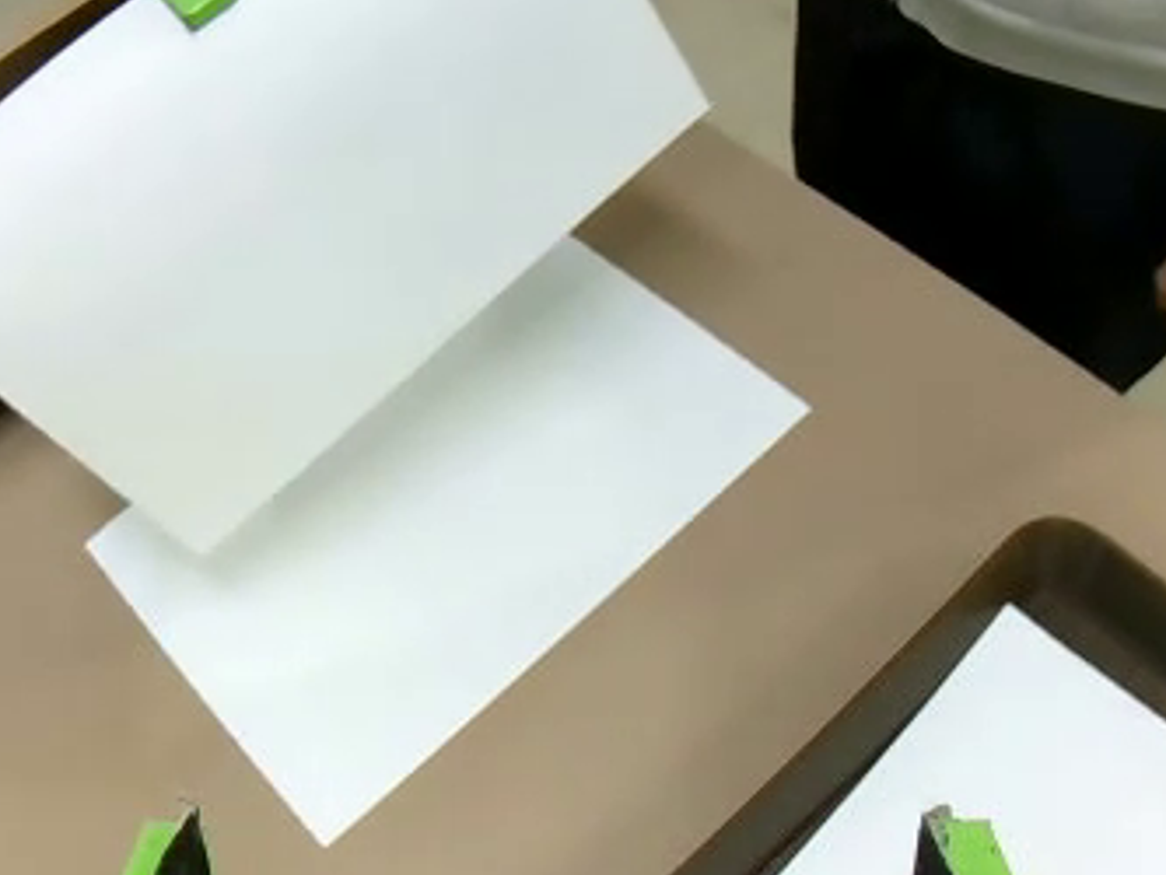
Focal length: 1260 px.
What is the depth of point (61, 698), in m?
0.561
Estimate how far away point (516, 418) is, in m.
0.603
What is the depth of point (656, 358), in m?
0.610
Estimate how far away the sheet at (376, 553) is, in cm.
60.6
